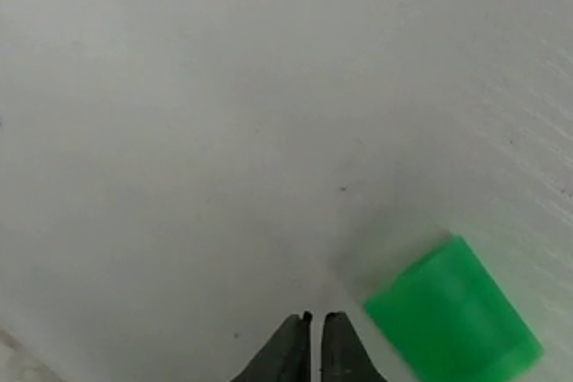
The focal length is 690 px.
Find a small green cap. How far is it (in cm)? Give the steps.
Pixel: (445, 313)
Edge pixels: (407, 362), (501, 293)
Size in pixels = √((501 − 407)² + (362 − 293)²) = 117 px
Physical size ≈ 2.5 cm
Depth = focal length × physical size ÷ size in pixels = 690 × 2.5 ÷ 117 = 14.7 cm
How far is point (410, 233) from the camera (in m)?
0.153
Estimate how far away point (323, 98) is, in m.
0.153
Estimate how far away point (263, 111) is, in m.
0.158
